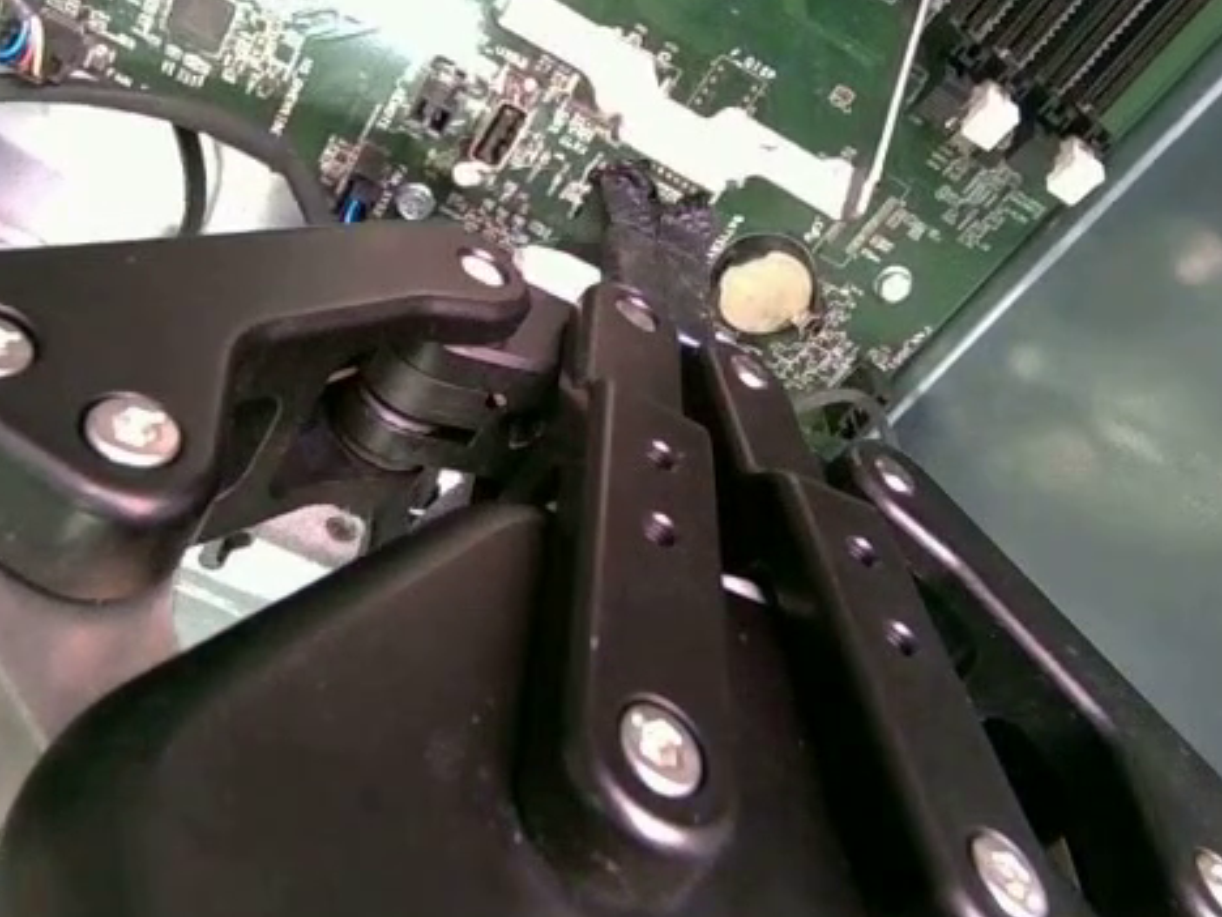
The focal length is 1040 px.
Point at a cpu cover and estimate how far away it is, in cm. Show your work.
Location: (693, 121)
Edges: (501, 13), (840, 214)
Size in the image = sqrt((840 - 501)^2 + (214 - 13)^2) = 394 px
Real size: about 7.8 cm
Distance = focal length * real size / size in the image = 1040 * 7.8 / 394 = 20.6 cm
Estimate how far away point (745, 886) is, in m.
0.065
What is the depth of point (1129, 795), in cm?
8.6
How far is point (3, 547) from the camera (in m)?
0.067
